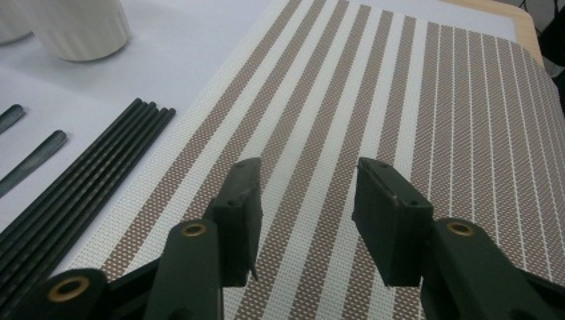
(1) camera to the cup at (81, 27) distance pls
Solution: 0.192 m
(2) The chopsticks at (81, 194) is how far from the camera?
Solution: 0.153 m
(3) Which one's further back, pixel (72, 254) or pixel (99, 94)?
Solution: pixel (99, 94)
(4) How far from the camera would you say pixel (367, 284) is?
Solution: 0.139 m
